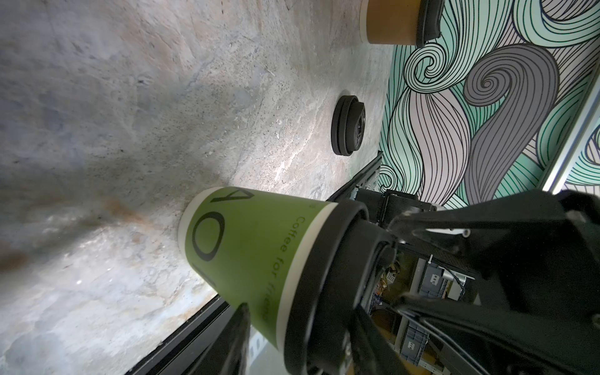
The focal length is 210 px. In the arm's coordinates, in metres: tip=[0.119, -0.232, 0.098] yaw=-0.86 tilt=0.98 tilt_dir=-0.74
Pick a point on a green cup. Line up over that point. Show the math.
Green cup: pixel (247, 247)
Spot straight below the gripper: (233, 278)
Gap right in the image ≈ 0.003 m
Gap up in the image ≈ 0.021 m
Image right, in the arm's axes = (cos(yaw), sin(yaw)) = (cos(-0.86), sin(-0.86)) = (0.652, -0.758)
Image up, in the arm's axes = (-sin(yaw), cos(yaw)) = (0.758, 0.652)
Move = gap right × image right + gap up × image up = 0.003 × (0.652, -0.758) + 0.021 × (0.758, 0.652) = (0.018, 0.011) m
Goal = tip + move = (0.119, -0.232) + (0.018, 0.011) = (0.137, -0.221) m
Length of the move = √(0.018² + 0.011²) = 0.021 m
Lined up before moving (within 0.02 m)? 0.021 ≥ 0.02, so no
